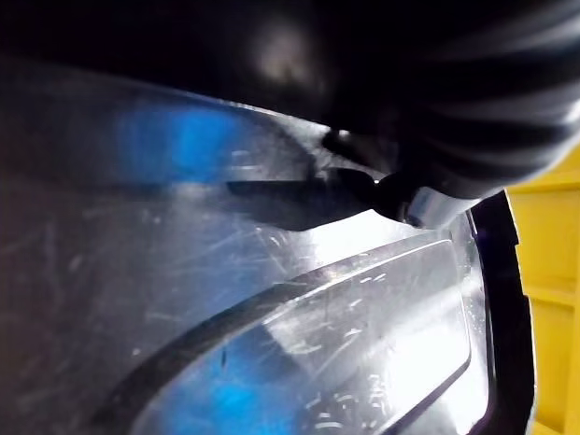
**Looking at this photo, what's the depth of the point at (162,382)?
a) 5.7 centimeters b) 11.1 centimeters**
a

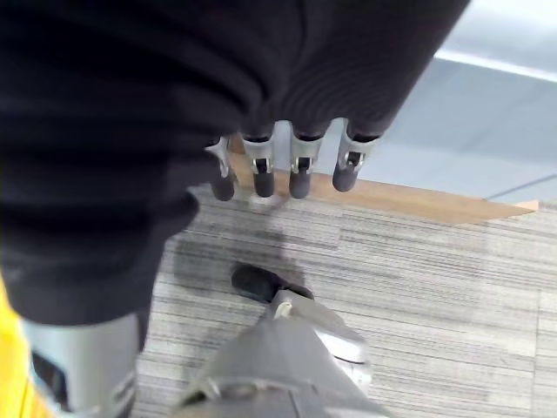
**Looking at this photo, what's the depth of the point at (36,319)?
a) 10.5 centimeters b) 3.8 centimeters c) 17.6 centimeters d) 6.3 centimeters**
d

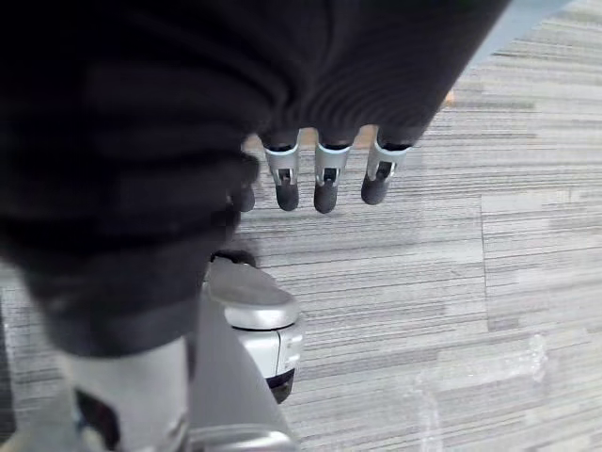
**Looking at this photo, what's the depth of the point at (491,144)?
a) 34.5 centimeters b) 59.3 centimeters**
b

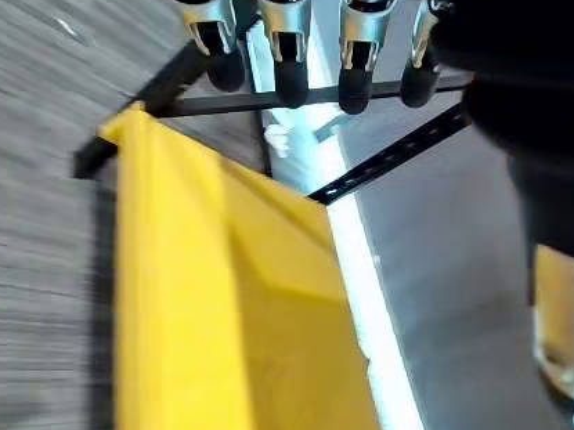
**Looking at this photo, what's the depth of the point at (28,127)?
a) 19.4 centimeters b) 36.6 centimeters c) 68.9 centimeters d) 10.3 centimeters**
c

